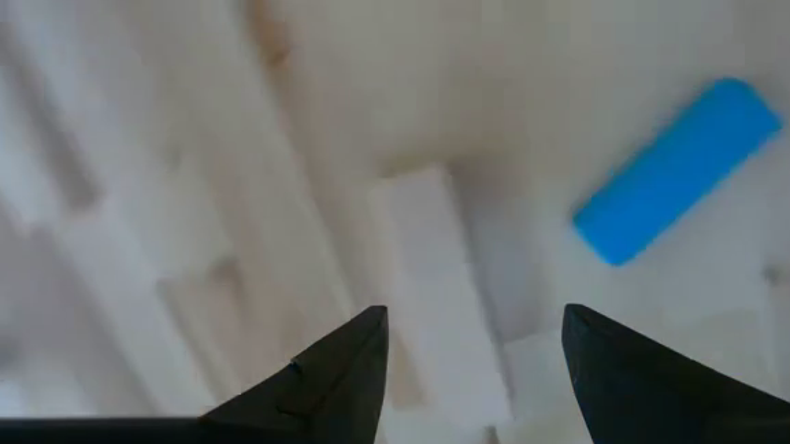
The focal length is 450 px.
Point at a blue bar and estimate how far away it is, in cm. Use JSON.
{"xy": [678, 169], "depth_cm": 16.4}
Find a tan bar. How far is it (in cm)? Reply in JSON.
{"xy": [431, 293], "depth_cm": 20.0}
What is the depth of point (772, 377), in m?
0.205
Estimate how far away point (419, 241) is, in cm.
19.3
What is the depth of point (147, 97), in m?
0.179
